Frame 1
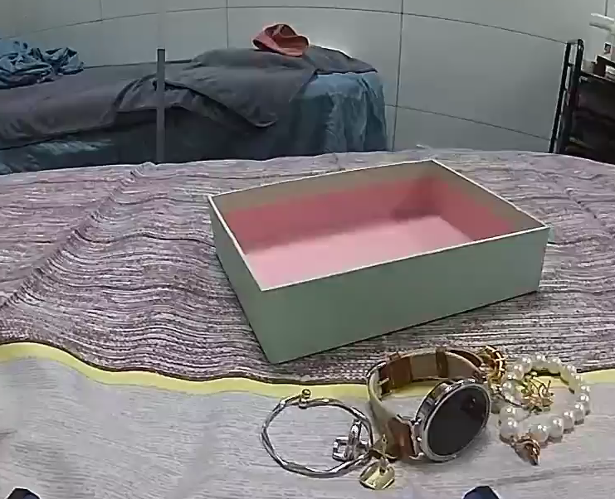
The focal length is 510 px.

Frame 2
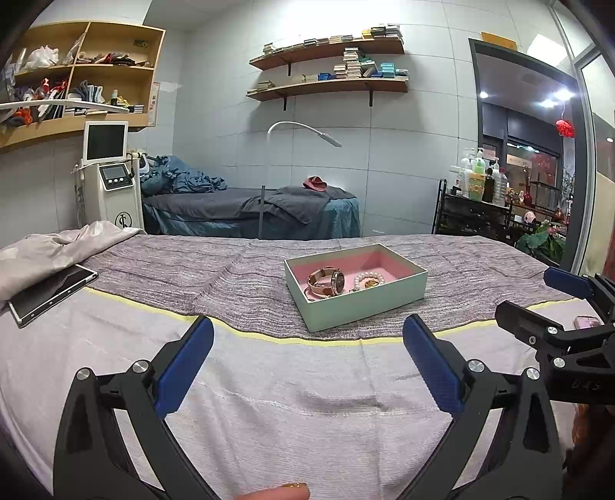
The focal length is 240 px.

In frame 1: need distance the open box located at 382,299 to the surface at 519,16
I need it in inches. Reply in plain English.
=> roughly 52.9 inches
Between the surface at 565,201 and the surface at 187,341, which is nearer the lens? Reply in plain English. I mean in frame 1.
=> Closer: the surface at 187,341
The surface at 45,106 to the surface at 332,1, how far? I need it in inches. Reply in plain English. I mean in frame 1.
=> About 35.5 inches.
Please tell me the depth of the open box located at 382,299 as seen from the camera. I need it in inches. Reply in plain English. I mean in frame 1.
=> Its depth is about 11.2 inches.
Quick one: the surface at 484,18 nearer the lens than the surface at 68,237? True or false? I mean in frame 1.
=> False
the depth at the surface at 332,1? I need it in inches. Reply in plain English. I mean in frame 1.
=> Approximately 58.1 inches.
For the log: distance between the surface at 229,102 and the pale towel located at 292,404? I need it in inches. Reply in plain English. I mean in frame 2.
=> roughly 93.2 inches
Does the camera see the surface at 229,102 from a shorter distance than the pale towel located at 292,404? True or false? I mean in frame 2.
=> False
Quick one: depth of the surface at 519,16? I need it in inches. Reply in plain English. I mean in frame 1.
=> About 50.0 inches from the camera.
